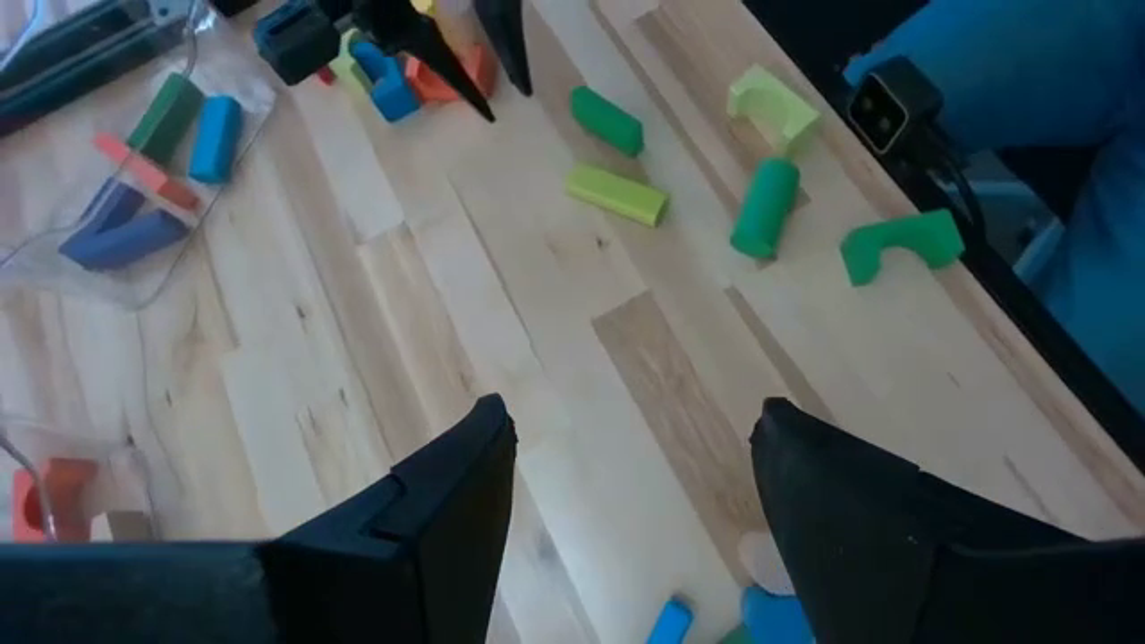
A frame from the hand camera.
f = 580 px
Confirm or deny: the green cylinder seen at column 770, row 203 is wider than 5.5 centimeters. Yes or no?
no
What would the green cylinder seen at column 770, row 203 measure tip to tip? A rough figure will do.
close to 7 centimeters
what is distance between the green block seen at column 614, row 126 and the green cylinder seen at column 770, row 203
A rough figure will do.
I get 12 centimeters.
